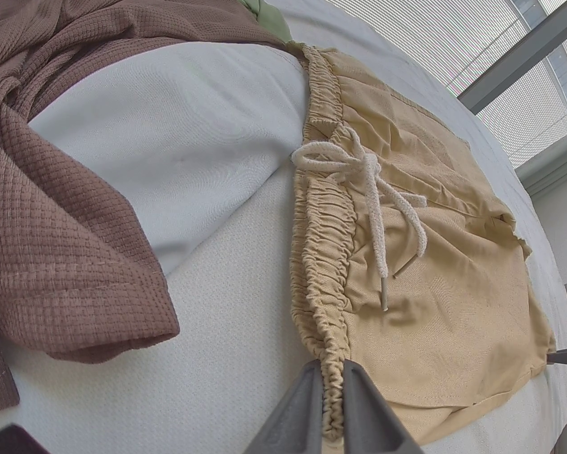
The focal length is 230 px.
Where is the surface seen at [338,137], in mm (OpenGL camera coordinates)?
(34, 58, -142)

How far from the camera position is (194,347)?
9.2 centimetres

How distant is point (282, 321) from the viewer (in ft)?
0.369

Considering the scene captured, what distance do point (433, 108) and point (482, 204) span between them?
0.345 metres

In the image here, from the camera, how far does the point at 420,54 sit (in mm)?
930

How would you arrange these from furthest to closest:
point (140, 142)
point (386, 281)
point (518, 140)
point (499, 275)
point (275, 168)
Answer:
1. point (518, 140)
2. point (499, 275)
3. point (275, 168)
4. point (386, 281)
5. point (140, 142)

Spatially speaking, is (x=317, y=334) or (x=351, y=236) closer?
(x=317, y=334)

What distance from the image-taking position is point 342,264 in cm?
11.2

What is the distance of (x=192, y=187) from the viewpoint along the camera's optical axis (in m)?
0.110

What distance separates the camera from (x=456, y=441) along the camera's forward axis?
0.100 meters

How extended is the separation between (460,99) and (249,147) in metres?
1.551

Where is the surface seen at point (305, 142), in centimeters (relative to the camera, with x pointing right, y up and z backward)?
(1.4, 6.2, -16.5)

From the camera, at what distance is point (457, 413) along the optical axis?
0.335ft

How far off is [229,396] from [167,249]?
6.8cm

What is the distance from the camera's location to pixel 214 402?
83 mm

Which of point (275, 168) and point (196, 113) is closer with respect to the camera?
point (196, 113)

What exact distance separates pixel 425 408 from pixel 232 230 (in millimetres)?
156

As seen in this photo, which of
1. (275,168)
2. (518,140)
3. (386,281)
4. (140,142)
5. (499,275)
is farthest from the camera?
(518,140)

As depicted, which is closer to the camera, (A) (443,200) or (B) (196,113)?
(B) (196,113)

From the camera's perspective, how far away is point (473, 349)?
0.437 feet

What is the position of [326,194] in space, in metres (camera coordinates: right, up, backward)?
(0.024, 0.018, -0.129)

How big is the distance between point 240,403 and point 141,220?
86mm

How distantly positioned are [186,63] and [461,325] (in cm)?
25.8
